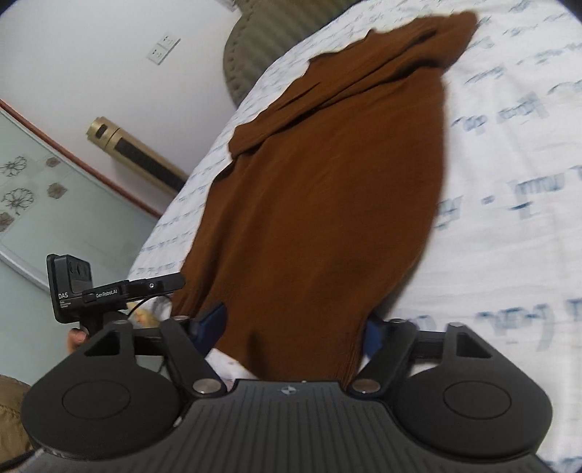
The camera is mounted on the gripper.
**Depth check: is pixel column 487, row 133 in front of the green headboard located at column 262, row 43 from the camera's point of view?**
Yes

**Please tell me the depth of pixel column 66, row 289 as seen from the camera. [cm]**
25 centimetres

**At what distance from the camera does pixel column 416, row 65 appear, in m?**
0.21 metres

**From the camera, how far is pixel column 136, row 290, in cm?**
27 centimetres

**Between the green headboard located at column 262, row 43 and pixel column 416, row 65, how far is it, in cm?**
119 centimetres

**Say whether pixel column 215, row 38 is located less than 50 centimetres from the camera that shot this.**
No

